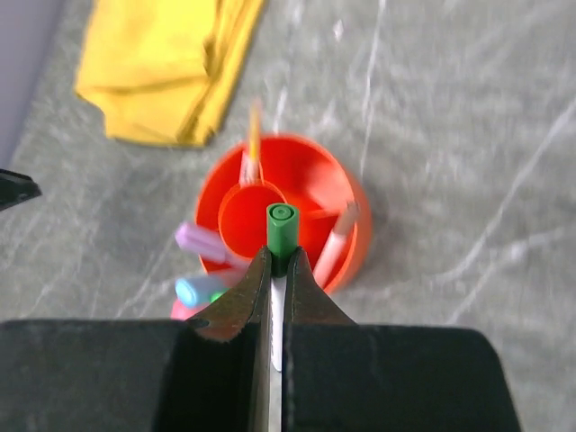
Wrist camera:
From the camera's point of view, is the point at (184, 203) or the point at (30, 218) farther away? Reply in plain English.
Probably the point at (30, 218).
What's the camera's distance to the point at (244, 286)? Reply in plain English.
Approximately 10 centimetres.
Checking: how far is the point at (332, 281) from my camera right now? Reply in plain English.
Maybe 27 centimetres.
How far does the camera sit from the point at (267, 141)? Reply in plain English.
The camera is 30 centimetres from the point at (267, 141).
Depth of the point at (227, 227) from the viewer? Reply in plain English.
Depth: 28 centimetres.
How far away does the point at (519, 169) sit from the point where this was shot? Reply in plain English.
I'd estimate 31 centimetres.
